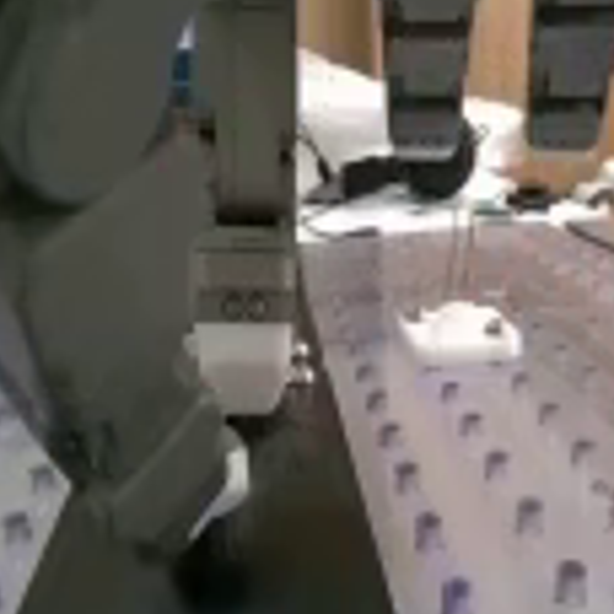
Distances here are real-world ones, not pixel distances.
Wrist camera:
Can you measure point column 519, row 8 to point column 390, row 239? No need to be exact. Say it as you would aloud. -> Two hundred thirty-eight centimetres.
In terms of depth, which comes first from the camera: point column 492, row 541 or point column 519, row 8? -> Point column 492, row 541.
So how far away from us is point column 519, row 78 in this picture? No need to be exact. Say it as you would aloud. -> Two hundred sixty-five centimetres.
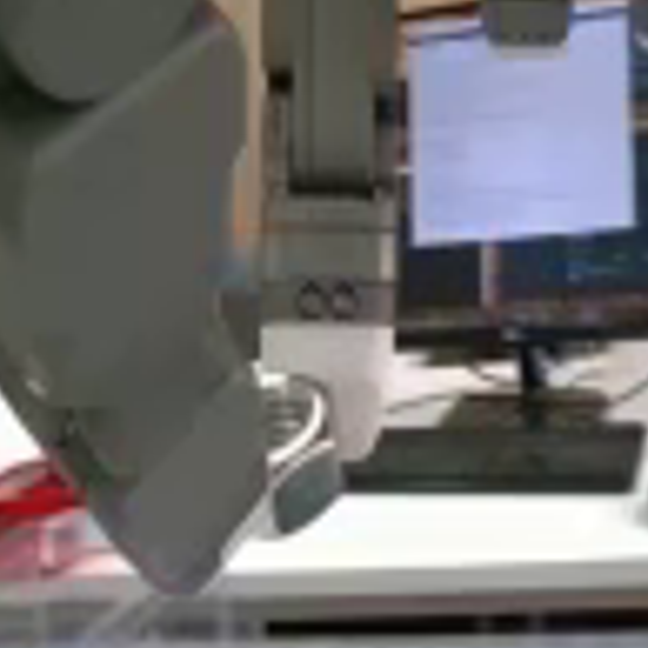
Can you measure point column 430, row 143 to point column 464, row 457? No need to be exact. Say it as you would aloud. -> Thirty-three centimetres.
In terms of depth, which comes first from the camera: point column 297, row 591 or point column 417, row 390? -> Point column 297, row 591.
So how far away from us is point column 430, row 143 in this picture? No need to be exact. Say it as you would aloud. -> One hundred fourteen centimetres.
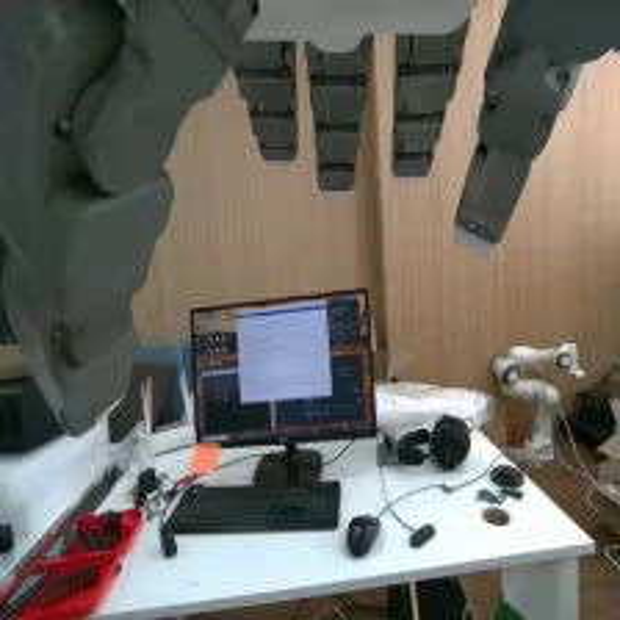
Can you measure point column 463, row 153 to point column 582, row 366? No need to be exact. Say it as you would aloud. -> One hundred fifty centimetres.
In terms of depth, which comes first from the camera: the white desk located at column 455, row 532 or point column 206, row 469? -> The white desk located at column 455, row 532.
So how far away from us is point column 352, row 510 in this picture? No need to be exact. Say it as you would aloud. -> Ninety-five centimetres.
